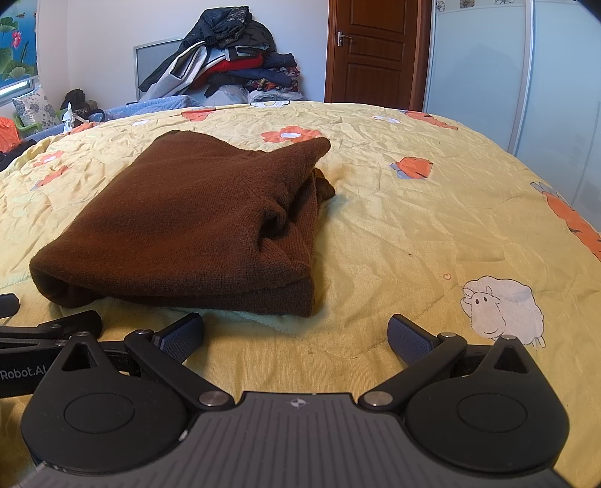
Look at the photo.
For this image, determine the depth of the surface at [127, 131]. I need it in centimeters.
50.3 centimeters
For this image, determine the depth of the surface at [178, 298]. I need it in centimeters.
14.5 centimeters
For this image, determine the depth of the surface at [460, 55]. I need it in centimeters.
84.4 centimeters
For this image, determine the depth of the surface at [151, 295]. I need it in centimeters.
13.8 centimeters
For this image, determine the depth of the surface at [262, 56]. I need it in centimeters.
164.8 centimeters
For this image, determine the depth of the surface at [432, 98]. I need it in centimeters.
117.0 centimeters
